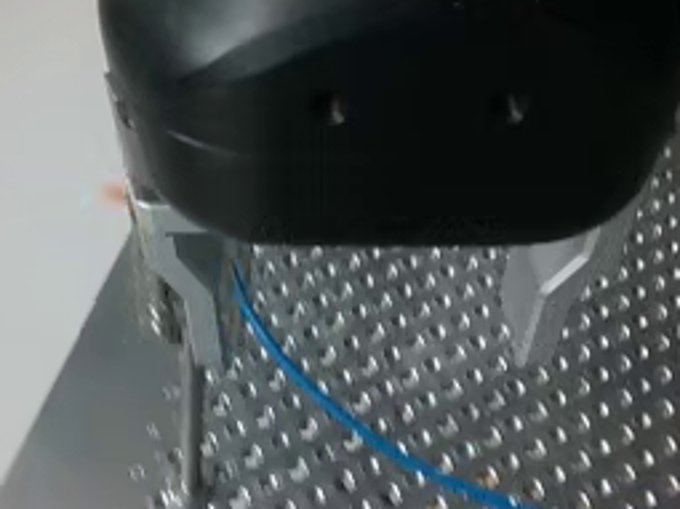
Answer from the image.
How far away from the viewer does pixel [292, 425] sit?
I'd say 350mm.

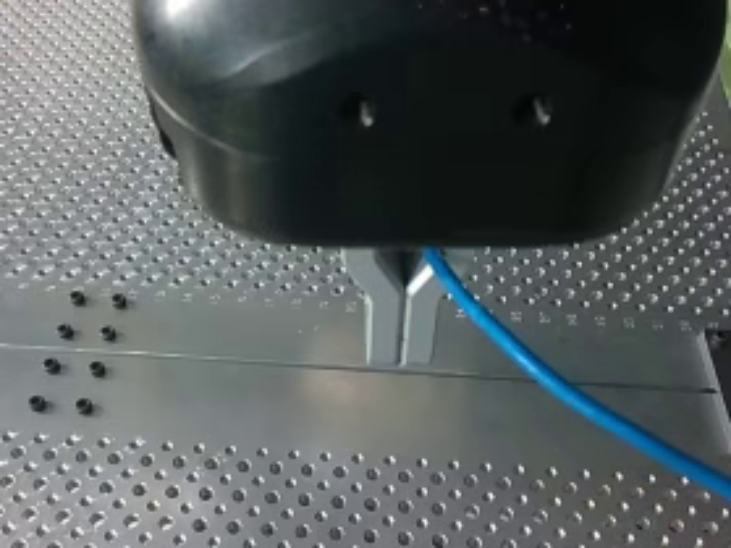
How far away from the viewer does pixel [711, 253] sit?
I'd say 628mm.

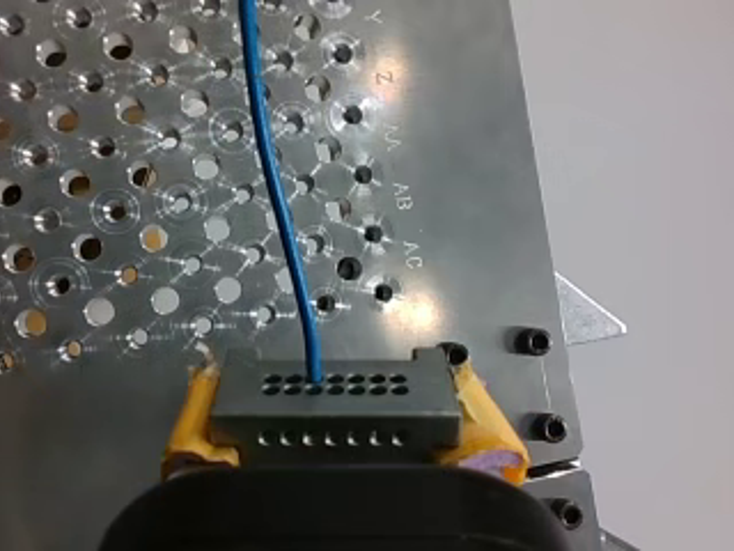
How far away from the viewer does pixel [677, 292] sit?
I'd say 280mm.

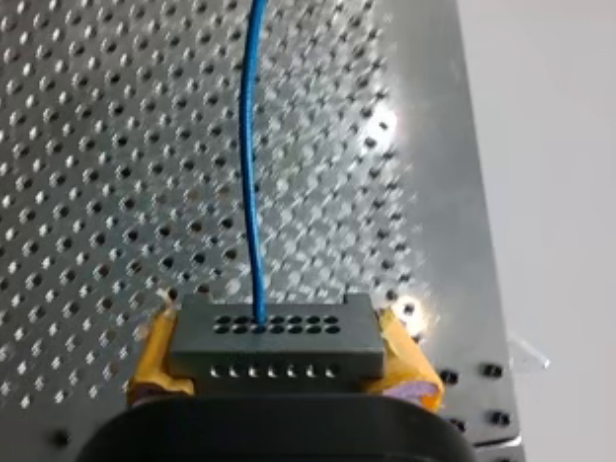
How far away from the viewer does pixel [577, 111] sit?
I'd say 436mm.

